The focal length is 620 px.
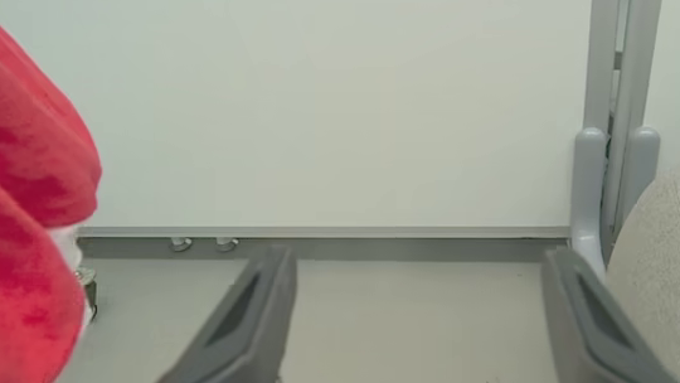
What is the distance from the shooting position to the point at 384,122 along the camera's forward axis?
33.92 inches

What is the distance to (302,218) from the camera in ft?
3.194

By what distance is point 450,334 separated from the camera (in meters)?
0.833

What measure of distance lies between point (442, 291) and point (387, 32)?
386 mm

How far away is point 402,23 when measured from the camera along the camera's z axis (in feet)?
2.585

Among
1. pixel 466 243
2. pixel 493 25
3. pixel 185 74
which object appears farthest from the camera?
pixel 466 243

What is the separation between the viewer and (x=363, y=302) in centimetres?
91.9

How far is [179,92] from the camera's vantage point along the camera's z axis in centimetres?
90.8

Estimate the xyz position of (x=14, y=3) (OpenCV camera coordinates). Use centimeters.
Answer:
(-44.6, -25.9, 89.2)

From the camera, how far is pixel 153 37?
872 mm

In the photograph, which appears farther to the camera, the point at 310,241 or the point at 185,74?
the point at 310,241

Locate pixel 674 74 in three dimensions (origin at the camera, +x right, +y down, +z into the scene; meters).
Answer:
(0.418, -0.146, 0.741)

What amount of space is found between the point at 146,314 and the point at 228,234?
17.3 cm

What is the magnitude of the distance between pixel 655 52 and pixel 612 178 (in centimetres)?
17.6

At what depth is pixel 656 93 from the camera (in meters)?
0.757

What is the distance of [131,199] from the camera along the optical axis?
3.359 ft

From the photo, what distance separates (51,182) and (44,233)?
0.069ft

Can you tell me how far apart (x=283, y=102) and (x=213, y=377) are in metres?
0.814

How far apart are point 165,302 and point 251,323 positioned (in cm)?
94.9

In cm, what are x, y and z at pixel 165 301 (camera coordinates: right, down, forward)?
(-27.3, 17.5, 99.8)

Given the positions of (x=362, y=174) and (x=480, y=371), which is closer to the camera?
(x=480, y=371)

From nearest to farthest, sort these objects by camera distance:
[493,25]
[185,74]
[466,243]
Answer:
[493,25]
[185,74]
[466,243]

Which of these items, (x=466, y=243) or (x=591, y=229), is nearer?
(x=591, y=229)
